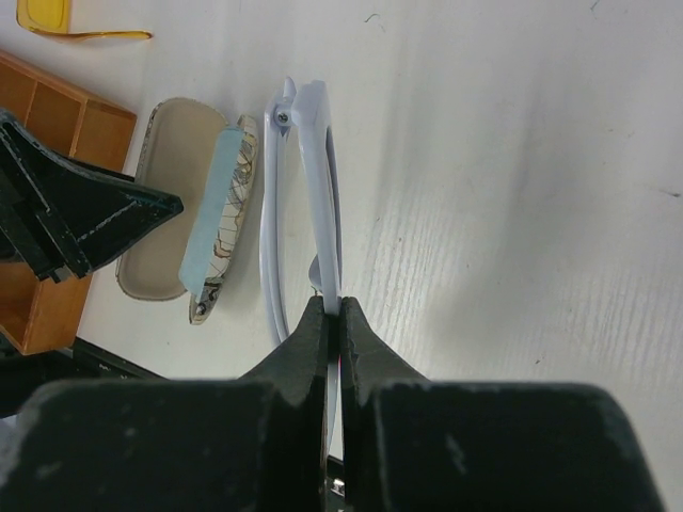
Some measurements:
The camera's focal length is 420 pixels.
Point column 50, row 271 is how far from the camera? 23.9 cm
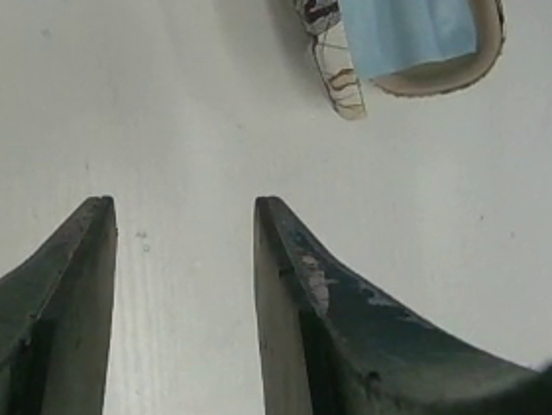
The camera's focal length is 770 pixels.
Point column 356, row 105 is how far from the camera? 27.0 cm
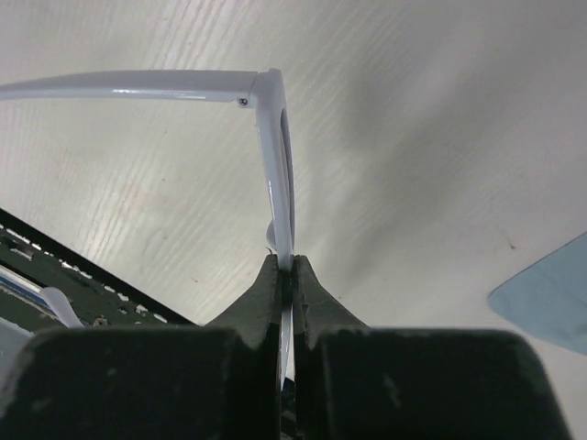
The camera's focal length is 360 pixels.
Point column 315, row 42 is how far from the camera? 16.5 cm
